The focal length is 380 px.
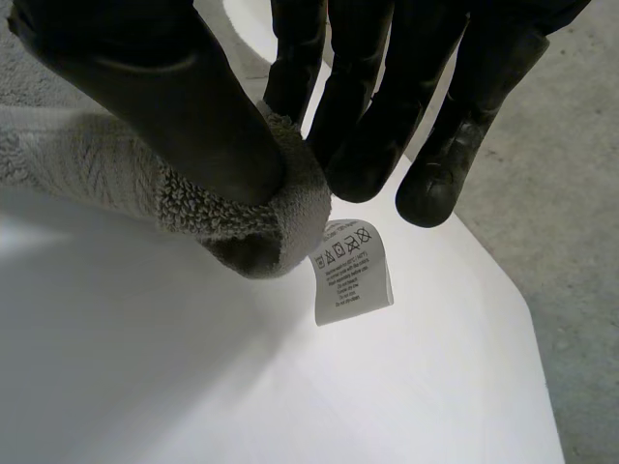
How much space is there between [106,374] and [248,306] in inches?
2.91

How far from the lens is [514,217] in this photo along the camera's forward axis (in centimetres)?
62.9

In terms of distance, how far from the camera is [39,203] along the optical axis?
148mm

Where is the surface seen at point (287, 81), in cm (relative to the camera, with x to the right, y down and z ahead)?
(-0.7, -5.6, 14.5)

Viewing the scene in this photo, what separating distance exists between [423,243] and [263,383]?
1.018 feet

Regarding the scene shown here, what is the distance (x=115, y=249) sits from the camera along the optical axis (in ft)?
0.521

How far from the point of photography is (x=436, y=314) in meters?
0.341

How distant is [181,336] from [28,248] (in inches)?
2.53

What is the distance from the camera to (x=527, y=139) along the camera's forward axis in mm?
587

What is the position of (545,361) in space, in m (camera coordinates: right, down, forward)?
(0.432, 0.239, 0.682)

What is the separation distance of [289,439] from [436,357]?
0.173m

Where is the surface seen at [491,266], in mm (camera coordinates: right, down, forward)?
(302, 61, 618)

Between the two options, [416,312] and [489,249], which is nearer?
[416,312]

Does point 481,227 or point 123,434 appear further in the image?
point 481,227

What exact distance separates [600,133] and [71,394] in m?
0.688

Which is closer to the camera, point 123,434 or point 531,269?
point 123,434

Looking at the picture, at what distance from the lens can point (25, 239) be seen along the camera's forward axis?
0.446 ft

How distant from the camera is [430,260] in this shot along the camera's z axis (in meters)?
0.415

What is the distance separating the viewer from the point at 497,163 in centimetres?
61.5

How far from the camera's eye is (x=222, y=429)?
0.471ft

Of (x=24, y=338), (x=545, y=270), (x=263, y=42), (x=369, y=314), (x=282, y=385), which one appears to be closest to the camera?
(x=24, y=338)

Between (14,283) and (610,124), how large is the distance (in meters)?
0.697

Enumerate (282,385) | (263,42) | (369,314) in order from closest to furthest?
(282,385), (369,314), (263,42)
